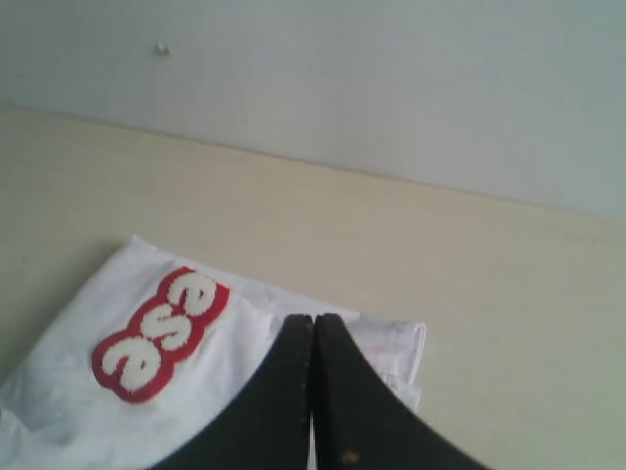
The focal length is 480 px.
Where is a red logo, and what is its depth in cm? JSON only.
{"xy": [133, 362], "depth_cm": 41.2}
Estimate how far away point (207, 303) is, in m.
0.46
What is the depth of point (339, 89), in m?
0.51
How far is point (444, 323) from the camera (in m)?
0.44
